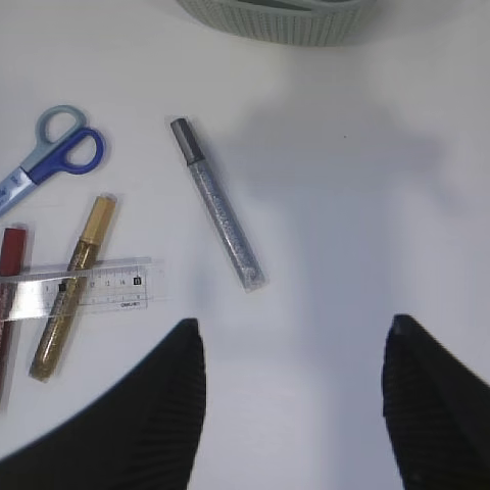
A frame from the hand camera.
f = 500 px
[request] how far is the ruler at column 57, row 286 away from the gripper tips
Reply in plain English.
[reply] Right now, the ruler at column 57, row 286 is 27.2 centimetres from the gripper tips.
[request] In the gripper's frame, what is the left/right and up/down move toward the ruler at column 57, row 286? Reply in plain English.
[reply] In gripper coordinates, pointing the fingers straight at the ruler at column 57, row 286 calls for a shift of 15.5 centimetres to the left and 10.5 centimetres down.
